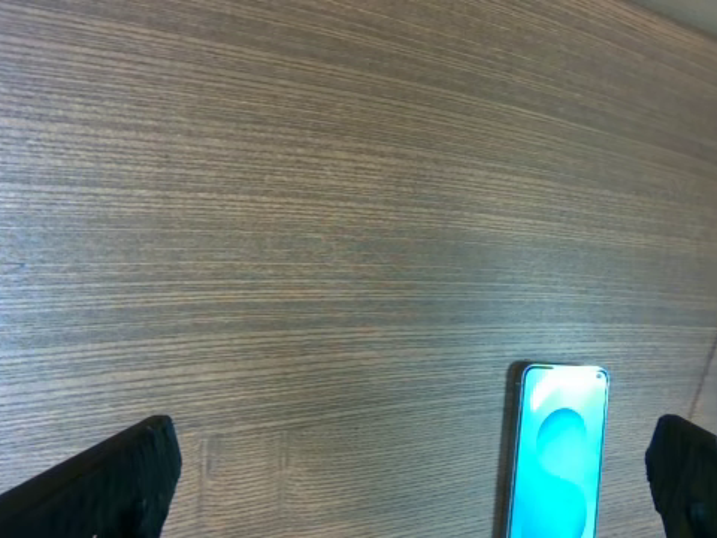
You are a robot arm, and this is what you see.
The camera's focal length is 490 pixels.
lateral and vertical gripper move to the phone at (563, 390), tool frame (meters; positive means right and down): [0.093, 0.131]
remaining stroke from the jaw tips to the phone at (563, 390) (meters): 0.171
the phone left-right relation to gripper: right
